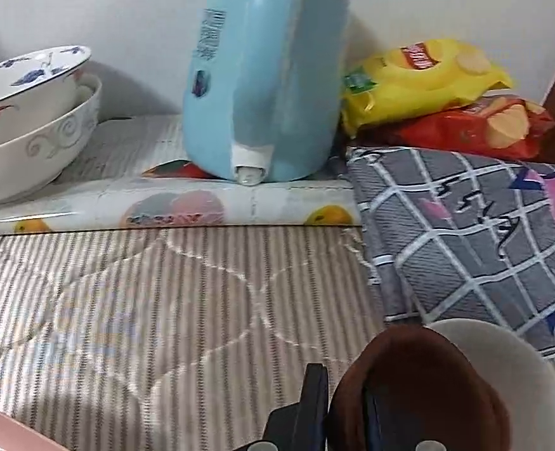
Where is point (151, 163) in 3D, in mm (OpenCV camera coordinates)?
(-124, -63, 369)

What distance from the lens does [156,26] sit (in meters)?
0.38

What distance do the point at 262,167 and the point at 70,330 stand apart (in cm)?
19.3

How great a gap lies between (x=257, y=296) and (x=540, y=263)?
23.4 centimetres

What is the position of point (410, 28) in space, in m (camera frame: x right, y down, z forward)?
(0.147, -0.241, 0.407)

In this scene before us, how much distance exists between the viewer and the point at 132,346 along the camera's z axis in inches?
9.15

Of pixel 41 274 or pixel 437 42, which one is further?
pixel 437 42

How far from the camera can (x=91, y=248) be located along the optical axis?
0.939 ft

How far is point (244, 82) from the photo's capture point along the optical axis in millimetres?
224

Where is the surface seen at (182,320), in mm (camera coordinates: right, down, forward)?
(-64, 61, 250)

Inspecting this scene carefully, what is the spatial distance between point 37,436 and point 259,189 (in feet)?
0.74

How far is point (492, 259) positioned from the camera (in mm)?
265

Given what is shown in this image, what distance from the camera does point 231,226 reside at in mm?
314

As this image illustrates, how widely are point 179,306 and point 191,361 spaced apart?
0.141ft

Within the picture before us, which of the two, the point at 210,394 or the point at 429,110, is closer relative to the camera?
the point at 210,394

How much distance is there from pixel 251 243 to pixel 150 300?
0.296 feet

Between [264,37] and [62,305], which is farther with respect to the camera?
[62,305]

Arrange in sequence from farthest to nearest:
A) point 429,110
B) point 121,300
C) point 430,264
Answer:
point 429,110 → point 121,300 → point 430,264

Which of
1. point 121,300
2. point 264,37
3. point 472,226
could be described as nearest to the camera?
point 264,37

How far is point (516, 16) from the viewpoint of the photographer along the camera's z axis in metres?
0.39

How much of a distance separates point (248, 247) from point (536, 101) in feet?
1.61

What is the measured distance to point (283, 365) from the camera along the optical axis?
0.765ft

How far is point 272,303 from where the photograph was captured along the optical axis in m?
0.27
